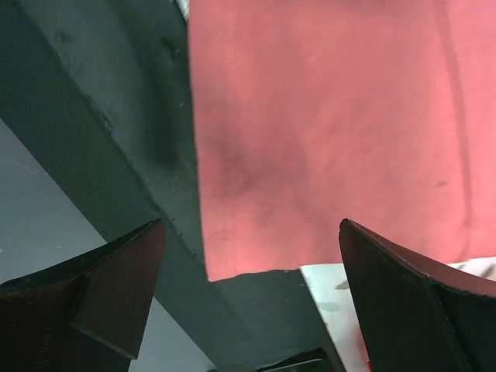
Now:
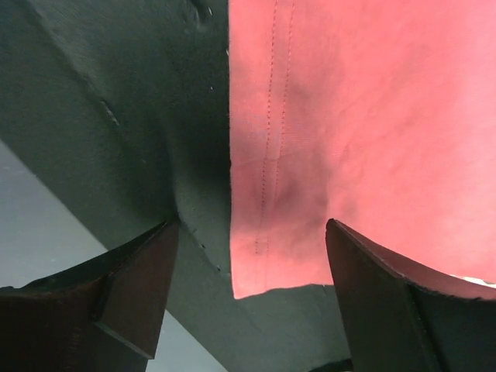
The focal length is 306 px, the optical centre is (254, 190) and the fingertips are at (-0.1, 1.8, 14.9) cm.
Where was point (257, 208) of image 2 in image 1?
[222, 199]
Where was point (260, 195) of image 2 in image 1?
[223, 188]
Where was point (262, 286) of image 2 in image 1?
[232, 270]
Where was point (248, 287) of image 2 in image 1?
[220, 271]
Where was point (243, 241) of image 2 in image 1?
[213, 228]
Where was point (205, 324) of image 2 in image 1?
[186, 308]
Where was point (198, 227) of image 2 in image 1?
[177, 216]
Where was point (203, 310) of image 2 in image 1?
[184, 294]
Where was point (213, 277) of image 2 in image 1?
[190, 262]
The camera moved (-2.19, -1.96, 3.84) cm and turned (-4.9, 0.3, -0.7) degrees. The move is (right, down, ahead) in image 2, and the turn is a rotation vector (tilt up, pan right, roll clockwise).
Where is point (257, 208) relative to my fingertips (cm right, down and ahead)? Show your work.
Same point in image 1: (222, 199)
Lens distortion: small
Without the rotation = (222, 199) rotated by (4.9, -0.3, 0.7) degrees = (220, 172)
Parallax in x = 220 - 257 = -37 px
Pixels from centre = 220 - 254 = -34 px
Depth = (focal length * move right - pixels from centre * move ahead) / parallax = (306 * (-2.19) - (-34) * 3.84) / (-37) = (-670.14 - (-130.56)) / (-37) = -539.58 / (-37) = 14.6 cm
Right of the camera = (x - centre x) * depth / focal length = (257 - 254) * 14.6 / 306 = 0.1 cm
Down from the camera = (y - centre y) * depth / focal length = (208 - 190) * 14.6 / 306 = 0.9 cm
From the fingertips = (right, down, depth) - fingertips = (0.1, 0.9, 14.6) - (-0.1, 1.8, 14.9) = (0.2, -0.9, -0.3) cm
Between the fingers? maybe
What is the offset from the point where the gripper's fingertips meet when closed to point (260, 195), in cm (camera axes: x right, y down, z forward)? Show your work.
Same point in image 1: (223, 188)
Lens distortion: small
Without the rotation = (223, 188) rotated by (4.9, -0.3, 0.7) degrees = (221, 161)
Parallax in x = 221 - 260 = -39 px
Pixels from centre = 221 - 254 = -33 px
Depth = (focal length * move right - pixels from centre * move ahead) / parallax = (306 * (-2.19) - (-33) * 3.84) / (-39) = (-670.14 - (-126.72)) / (-39) = -543.42 / (-39) = 13.9 cm
Right of the camera = (x - centre x) * depth / focal length = (260 - 254) * 13.9 / 306 = 0.3 cm
Down from the camera = (y - centre y) * depth / focal length = (195 - 190) * 13.9 / 306 = 0.2 cm
From the fingertips = (right, down, depth) - fingertips = (0.3, 0.2, 13.9) - (-0.1, 1.8, 14.9) = (0.4, -1.6, -1.0) cm
Between the fingers? no
